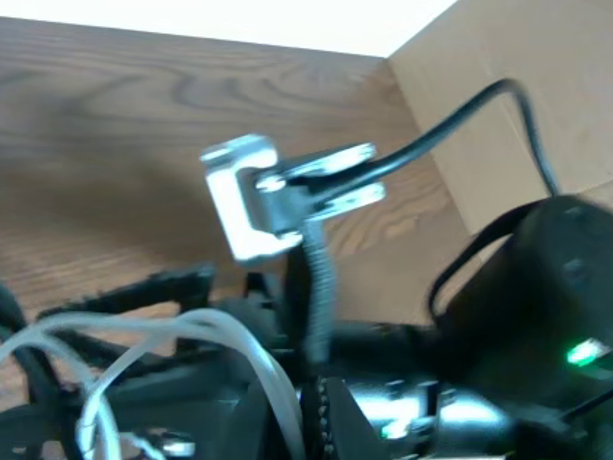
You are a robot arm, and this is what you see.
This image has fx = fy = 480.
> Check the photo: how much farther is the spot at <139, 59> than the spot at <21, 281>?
17.2 centimeters
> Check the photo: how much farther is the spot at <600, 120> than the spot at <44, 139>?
32.3 centimeters
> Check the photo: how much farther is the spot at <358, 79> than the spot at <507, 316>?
75.1 centimeters
